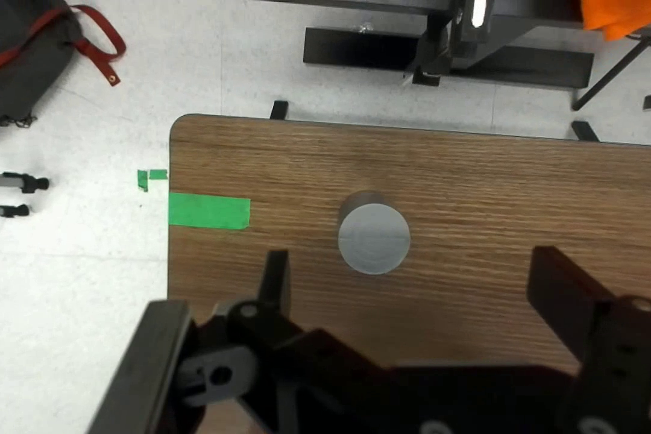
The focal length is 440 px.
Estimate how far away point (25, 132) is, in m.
1.014
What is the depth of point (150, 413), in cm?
8.0
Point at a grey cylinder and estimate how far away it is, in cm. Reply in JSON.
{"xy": [374, 239], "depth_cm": 26.6}
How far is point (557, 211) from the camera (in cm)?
33.0
